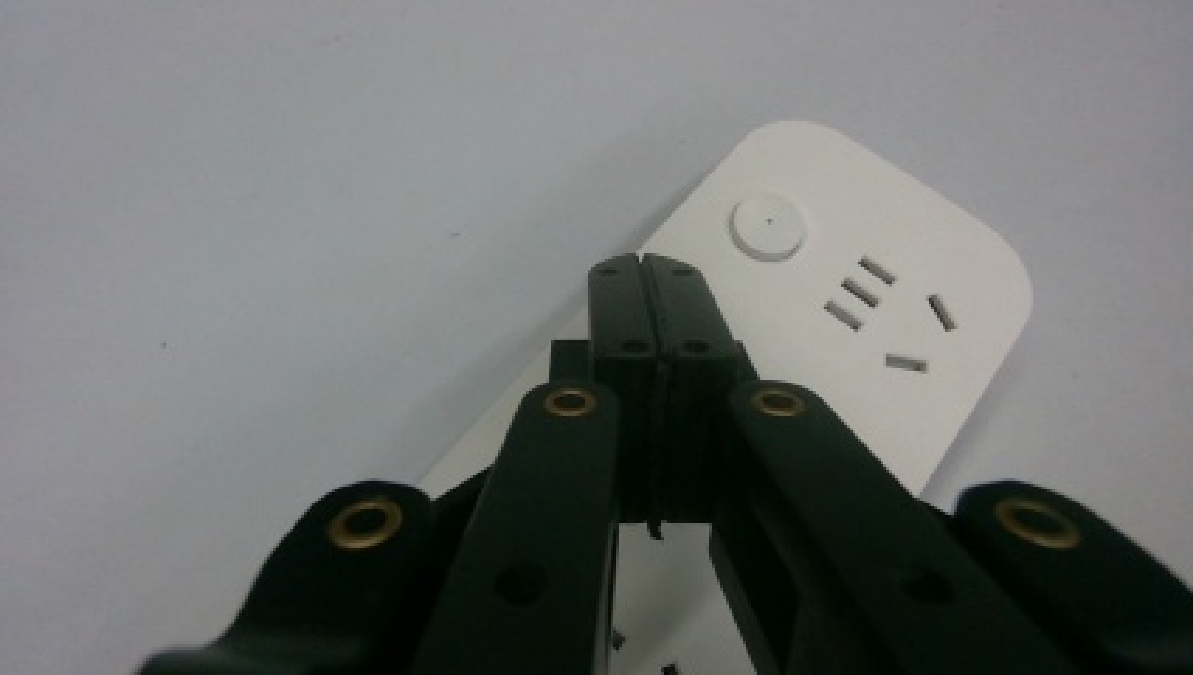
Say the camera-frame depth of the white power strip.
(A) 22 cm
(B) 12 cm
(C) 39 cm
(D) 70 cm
(B) 12 cm
